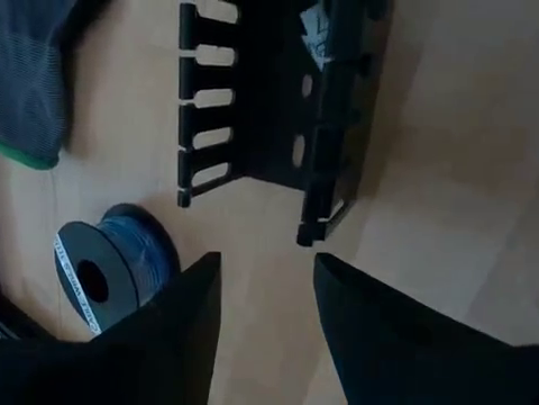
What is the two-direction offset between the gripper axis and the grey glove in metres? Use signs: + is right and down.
-0.146, -0.053
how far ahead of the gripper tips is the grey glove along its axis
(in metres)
0.120
